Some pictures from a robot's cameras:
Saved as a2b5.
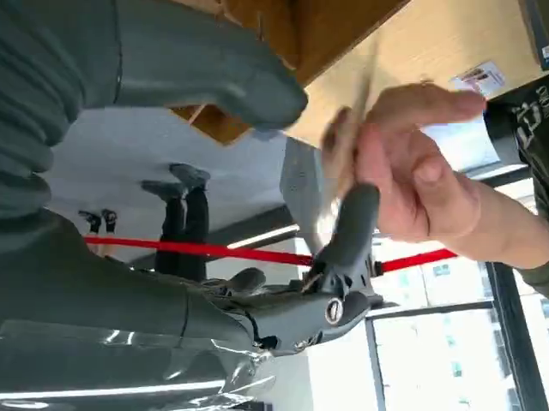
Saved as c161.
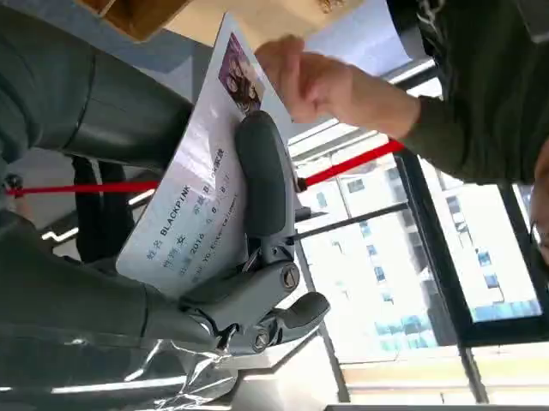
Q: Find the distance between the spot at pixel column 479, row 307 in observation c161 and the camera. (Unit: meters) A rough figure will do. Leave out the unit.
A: 3.1
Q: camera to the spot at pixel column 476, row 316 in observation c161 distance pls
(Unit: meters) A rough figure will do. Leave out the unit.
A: 3.1
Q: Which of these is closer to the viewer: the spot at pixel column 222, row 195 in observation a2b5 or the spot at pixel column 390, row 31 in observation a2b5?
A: spot at pixel column 390, row 31 in observation a2b5
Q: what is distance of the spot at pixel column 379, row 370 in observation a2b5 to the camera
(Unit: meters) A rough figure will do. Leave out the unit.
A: 3.6
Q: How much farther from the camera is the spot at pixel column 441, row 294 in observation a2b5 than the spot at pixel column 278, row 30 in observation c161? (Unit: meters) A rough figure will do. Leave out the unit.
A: 2.7
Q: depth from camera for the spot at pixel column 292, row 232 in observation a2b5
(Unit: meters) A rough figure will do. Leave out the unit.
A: 3.5
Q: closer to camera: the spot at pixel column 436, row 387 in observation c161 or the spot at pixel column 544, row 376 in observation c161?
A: spot at pixel column 544, row 376 in observation c161
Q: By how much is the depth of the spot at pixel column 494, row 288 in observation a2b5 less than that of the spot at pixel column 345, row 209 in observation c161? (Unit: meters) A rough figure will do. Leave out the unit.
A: 0.9
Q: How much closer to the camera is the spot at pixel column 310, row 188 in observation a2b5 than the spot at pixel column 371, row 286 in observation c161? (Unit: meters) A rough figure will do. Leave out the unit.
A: 2.3
